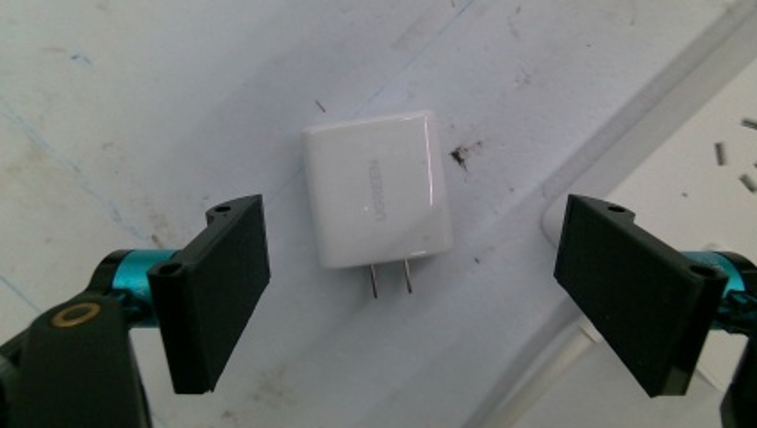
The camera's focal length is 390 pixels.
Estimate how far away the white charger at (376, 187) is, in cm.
12.3
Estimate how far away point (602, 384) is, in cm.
16.0
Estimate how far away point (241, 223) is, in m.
0.10
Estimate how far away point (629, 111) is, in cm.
15.1
